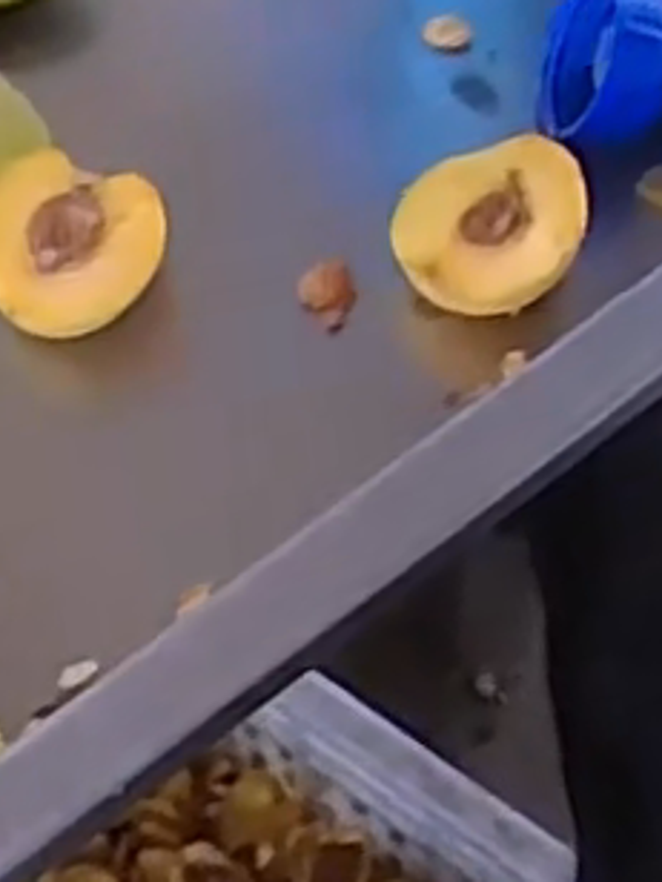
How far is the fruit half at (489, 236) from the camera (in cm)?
52.6
